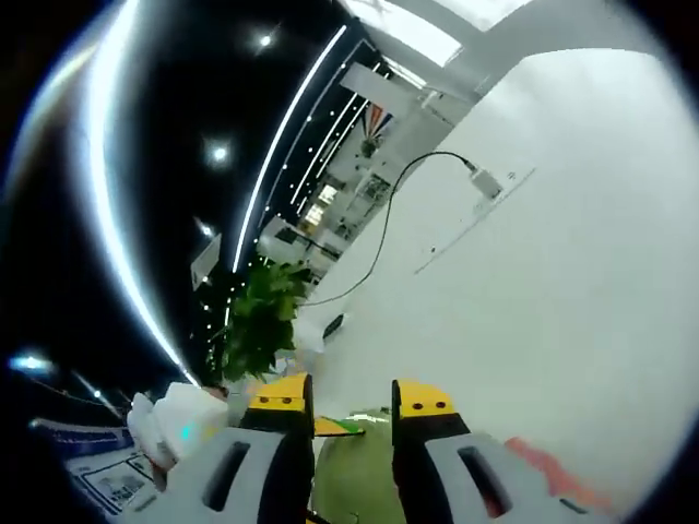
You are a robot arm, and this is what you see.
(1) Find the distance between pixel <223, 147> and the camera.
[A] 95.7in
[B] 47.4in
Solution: A
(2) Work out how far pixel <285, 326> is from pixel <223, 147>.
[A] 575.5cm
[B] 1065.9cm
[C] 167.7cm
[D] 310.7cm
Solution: D
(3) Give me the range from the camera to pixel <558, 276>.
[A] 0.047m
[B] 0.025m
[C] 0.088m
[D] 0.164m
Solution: D
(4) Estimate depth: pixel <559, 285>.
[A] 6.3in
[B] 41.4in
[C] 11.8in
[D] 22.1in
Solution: A
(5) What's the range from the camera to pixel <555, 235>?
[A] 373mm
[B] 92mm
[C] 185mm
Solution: C
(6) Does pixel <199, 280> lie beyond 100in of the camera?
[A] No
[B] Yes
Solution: B
